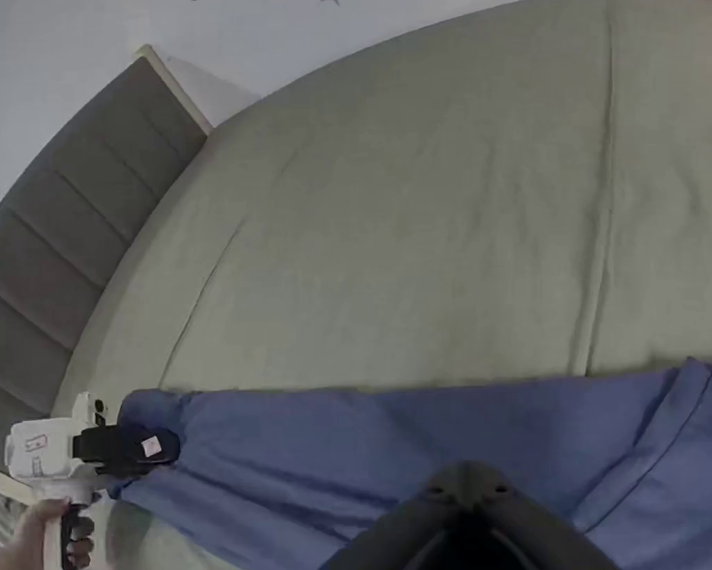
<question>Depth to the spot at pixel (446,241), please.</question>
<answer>about 13.5 in</answer>
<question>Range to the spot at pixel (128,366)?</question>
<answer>about 21.7 in</answer>
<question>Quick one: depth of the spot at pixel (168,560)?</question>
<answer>about 11.9 in</answer>
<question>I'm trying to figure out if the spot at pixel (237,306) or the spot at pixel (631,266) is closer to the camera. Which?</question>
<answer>the spot at pixel (631,266)</answer>
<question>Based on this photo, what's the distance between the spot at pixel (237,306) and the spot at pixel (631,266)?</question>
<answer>about 15.9 in</answer>
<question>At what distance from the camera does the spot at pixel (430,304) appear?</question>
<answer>about 12.2 in</answer>
